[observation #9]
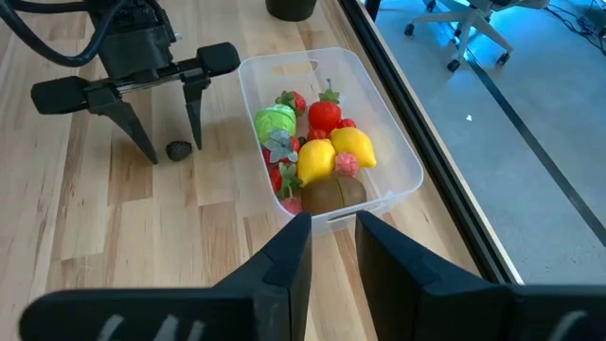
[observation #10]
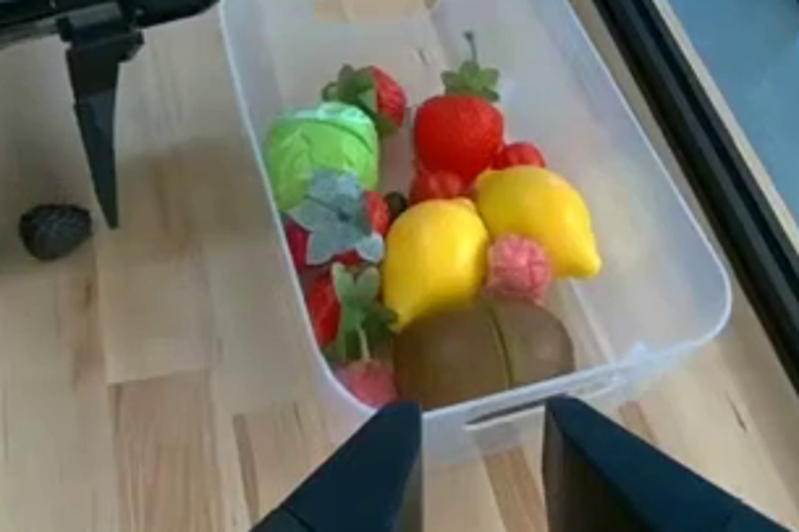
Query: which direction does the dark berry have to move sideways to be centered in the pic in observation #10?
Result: right
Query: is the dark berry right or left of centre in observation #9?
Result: left
